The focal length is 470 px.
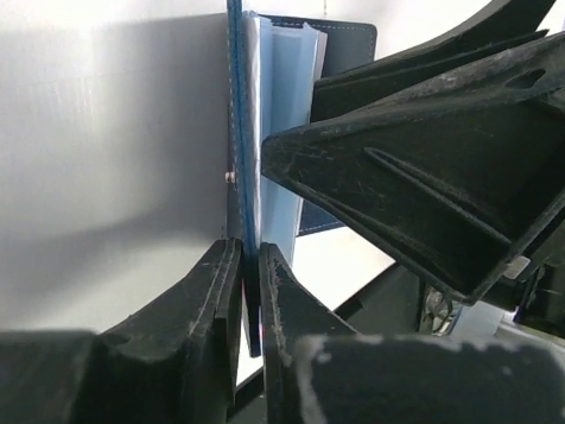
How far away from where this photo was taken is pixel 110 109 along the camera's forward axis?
0.15 metres

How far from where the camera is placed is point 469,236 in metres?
0.14

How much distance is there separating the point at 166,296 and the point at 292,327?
3.0cm

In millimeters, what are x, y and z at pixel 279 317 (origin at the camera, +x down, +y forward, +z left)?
(19, 85, 1)

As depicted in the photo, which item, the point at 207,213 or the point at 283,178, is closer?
the point at 283,178

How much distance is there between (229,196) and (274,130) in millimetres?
48

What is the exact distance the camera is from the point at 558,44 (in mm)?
128

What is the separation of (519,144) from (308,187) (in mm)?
63

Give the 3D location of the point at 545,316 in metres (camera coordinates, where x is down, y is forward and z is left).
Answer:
(0.093, 0.419, -0.233)

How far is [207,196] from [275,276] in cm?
9.6

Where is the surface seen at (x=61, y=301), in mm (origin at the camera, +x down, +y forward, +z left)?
(31, 157, 76)

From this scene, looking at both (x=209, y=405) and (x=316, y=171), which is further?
(x=316, y=171)

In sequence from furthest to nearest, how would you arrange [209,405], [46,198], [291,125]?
1. [291,125]
2. [46,198]
3. [209,405]

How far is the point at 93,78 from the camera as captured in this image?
0.14 metres

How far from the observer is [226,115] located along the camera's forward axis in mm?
191

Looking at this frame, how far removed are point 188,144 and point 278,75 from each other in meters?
0.05

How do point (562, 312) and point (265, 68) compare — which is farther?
point (562, 312)

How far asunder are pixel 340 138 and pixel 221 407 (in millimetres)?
90

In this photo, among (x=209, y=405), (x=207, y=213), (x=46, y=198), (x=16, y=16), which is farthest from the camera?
(x=207, y=213)

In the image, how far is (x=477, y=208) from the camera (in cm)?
14.2

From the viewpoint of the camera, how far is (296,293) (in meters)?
0.10

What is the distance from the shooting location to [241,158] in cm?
12.8

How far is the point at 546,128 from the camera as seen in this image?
0.13 meters
